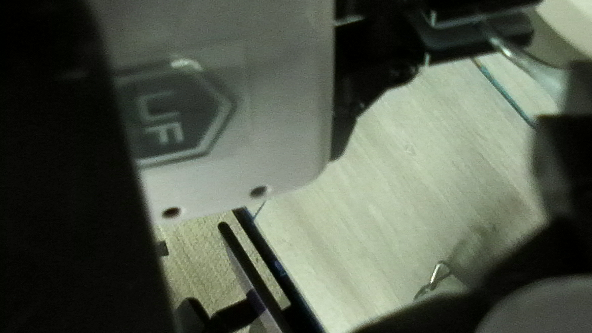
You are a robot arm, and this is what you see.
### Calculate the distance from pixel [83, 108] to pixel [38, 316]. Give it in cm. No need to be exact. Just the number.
3

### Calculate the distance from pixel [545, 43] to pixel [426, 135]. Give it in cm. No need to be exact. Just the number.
13

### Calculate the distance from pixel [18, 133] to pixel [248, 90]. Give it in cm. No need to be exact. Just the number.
10

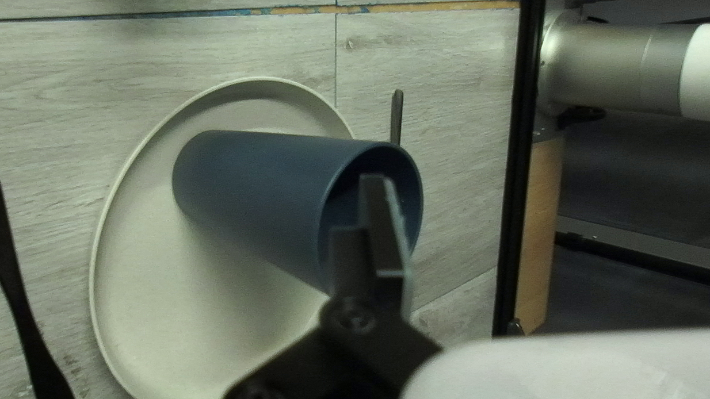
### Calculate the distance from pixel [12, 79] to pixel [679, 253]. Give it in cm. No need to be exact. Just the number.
95

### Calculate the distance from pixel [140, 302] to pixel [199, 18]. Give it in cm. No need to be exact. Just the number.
19

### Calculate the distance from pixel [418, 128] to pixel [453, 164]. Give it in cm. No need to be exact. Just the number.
8

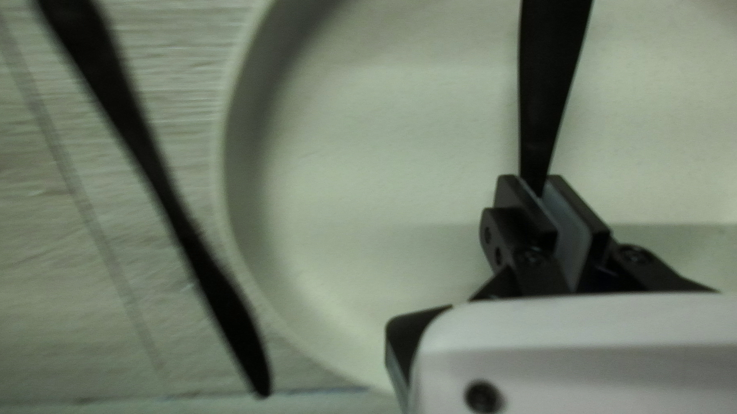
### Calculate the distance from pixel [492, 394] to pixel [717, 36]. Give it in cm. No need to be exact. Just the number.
17

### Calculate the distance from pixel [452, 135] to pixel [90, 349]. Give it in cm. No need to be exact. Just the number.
23

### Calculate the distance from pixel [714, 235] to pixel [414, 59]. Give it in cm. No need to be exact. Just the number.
17

